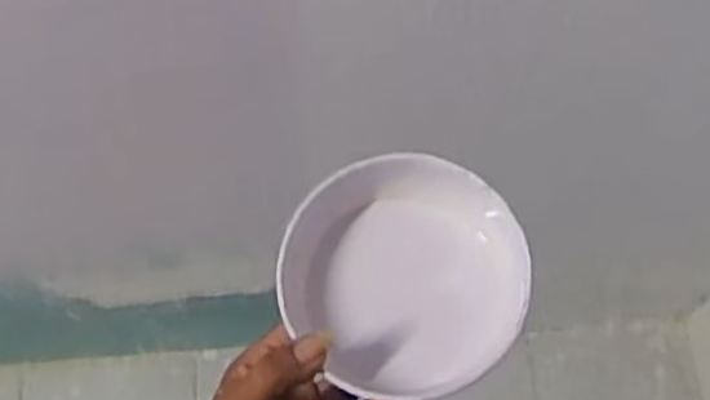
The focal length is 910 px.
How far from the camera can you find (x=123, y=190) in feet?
4.30

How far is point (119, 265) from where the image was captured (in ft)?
4.58

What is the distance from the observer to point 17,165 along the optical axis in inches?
51.80

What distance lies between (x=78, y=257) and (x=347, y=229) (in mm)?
952

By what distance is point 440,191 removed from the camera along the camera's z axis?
1.731ft

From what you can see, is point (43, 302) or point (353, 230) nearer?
point (353, 230)

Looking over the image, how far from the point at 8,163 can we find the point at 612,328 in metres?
1.06

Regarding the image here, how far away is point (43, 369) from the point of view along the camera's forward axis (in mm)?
1669

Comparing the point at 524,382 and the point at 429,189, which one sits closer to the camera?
the point at 429,189

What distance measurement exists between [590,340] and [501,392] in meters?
0.20

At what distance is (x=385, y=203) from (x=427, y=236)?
0.03 meters

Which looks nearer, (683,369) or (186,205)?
(186,205)

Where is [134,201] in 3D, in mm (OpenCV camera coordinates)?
(-322, 3, 1354)

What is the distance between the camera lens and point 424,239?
1.742 ft

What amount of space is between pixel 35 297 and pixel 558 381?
0.89 meters

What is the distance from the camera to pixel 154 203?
1367mm

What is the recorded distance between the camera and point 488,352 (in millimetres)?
495

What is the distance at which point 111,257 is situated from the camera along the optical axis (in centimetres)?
138.8

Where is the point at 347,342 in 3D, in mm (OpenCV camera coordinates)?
(-4, 82, 525)

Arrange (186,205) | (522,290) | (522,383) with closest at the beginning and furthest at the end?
1. (522,290)
2. (186,205)
3. (522,383)

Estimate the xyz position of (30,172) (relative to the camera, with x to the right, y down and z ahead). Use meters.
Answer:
(-0.465, -0.040, 1.329)

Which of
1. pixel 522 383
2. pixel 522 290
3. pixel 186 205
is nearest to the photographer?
pixel 522 290

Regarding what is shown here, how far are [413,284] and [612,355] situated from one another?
122.3 cm
